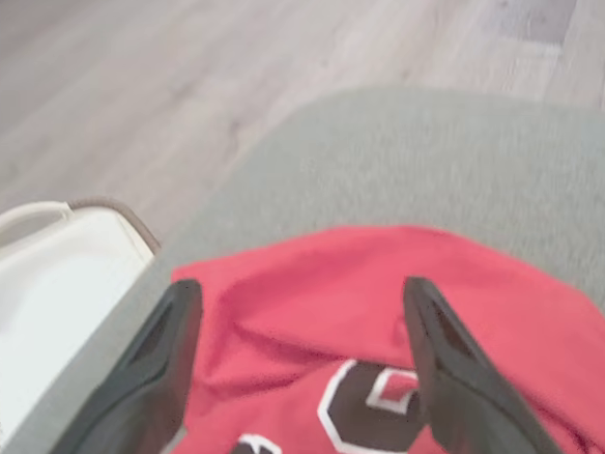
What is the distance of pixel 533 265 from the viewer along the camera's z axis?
0.233 meters

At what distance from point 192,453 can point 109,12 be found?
4.954 ft

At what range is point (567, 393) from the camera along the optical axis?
0.603 feet

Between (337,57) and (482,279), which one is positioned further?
(337,57)

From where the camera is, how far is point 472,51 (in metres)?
1.137

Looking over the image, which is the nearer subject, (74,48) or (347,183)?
(347,183)

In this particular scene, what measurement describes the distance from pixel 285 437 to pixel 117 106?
104.8 centimetres

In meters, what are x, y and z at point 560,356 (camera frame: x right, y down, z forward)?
(0.101, 0.050, 0.194)

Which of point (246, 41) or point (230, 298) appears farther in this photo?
point (246, 41)

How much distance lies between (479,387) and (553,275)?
0.577 ft

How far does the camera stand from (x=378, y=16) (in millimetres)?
1289

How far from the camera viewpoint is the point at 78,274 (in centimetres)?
60.7

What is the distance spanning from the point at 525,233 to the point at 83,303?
1.695ft

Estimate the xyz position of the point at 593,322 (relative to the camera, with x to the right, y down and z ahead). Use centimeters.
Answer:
(11.9, 3.9, 20.4)

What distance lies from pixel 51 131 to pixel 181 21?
0.505 metres

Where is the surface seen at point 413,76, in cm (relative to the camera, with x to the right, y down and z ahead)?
(23.4, -31.6, 108.0)

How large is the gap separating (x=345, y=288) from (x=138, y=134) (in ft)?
2.897

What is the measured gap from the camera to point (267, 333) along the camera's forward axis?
22.1 centimetres

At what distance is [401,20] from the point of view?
1263mm

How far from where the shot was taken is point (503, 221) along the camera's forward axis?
0.258m

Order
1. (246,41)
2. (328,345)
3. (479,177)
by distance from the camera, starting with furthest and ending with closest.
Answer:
(246,41), (479,177), (328,345)

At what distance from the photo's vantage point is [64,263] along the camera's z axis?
1.994ft

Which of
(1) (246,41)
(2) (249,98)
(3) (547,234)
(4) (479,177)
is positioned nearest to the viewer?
(3) (547,234)
